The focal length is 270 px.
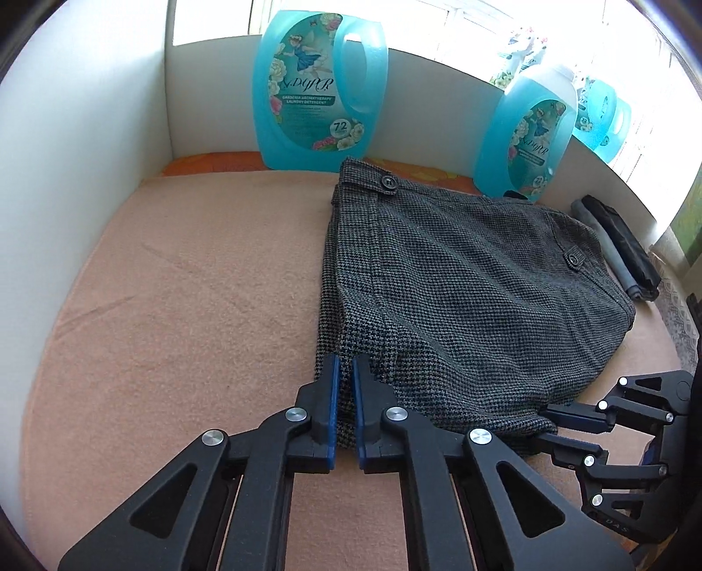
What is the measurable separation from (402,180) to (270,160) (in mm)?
175

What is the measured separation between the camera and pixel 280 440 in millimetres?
67

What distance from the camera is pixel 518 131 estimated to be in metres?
0.286

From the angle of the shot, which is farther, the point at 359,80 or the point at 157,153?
the point at 157,153

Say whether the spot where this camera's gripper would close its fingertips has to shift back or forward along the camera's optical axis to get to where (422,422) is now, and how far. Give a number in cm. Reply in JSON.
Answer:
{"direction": "back", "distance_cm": 5.7}

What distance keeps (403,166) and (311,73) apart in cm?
21.6

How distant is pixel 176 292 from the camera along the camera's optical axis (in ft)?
0.574

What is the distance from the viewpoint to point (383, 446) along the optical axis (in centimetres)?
7.0

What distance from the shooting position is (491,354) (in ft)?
0.528

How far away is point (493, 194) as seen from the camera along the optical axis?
380 mm

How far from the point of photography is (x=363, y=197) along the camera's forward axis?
9.37 inches

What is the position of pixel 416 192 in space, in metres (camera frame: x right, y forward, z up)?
(0.074, 0.267, 0.106)

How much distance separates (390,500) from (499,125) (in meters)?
0.456

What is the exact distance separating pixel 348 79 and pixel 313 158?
0.113 metres

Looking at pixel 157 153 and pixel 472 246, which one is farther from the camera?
pixel 157 153

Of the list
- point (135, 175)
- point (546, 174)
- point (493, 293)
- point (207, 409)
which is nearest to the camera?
point (207, 409)

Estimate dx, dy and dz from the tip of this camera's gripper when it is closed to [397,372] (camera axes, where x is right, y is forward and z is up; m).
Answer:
(0.026, 0.000, -0.006)

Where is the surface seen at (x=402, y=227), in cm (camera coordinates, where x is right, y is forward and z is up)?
(4.7, 22.3, 5.5)

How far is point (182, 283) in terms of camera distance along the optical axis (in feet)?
0.595

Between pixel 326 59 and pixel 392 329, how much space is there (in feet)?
0.949

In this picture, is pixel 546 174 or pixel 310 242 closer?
pixel 310 242

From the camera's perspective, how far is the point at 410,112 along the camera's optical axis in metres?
0.332

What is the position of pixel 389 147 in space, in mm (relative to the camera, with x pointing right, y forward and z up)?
(68, 382, 229)

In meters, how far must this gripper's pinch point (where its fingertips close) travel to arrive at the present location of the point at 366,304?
0.040

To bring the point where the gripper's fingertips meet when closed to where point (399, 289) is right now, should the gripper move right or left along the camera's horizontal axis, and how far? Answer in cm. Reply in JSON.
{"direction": "right", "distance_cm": 3.6}

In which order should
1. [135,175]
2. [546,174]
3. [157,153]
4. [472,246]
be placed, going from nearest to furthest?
1. [472,246]
2. [135,175]
3. [157,153]
4. [546,174]

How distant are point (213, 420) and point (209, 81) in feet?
1.351
